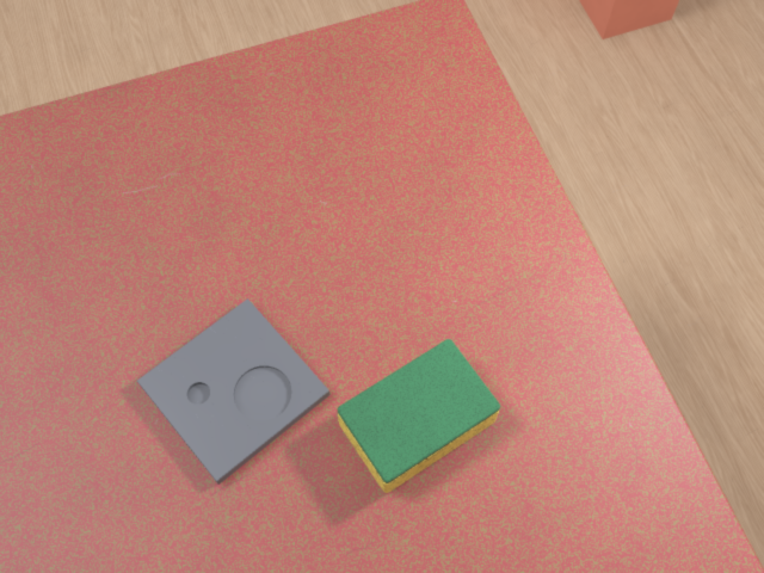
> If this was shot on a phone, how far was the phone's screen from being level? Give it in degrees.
26
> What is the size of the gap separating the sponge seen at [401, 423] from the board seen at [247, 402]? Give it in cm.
2.2
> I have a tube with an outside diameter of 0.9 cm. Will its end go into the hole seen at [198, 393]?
Yes.
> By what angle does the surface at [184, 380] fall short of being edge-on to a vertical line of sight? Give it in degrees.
89
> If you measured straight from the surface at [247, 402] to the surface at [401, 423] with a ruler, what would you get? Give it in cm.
12.6
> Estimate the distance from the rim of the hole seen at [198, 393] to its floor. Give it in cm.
0.5
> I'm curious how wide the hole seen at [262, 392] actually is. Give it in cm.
4.5
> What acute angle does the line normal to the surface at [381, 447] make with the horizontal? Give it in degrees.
90
